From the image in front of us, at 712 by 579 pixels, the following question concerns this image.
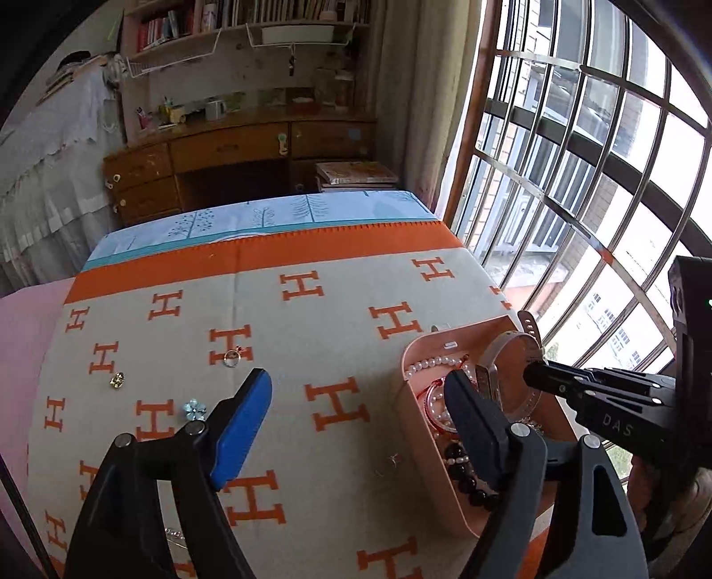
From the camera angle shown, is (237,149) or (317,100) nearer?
(237,149)

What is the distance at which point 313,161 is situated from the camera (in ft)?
3.239

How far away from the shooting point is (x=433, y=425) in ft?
0.656

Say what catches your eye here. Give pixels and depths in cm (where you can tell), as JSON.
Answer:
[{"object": "ring", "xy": [231, 357]}, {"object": "blanket", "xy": [310, 321], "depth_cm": 28.0}, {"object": "box", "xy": [445, 486], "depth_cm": 14.3}]

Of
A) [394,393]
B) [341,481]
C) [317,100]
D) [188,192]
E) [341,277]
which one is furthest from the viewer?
[317,100]

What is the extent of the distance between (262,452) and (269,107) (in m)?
1.488

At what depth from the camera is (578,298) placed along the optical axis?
0.490 meters

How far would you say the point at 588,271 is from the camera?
0.462m

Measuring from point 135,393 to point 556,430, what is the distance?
1.302ft

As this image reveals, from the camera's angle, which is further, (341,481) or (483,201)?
(483,201)

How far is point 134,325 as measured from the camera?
0.248 m

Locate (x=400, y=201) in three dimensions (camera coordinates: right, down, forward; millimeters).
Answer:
(89, -193, 496)

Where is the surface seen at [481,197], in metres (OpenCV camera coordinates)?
(0.428, -0.354, 0.807)

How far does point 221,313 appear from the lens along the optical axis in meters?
0.276

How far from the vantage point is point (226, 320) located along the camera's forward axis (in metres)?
0.270

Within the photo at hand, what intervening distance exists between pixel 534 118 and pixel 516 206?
0.288 metres

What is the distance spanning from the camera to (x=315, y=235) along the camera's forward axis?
0.386 meters

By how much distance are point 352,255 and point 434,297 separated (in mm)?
121
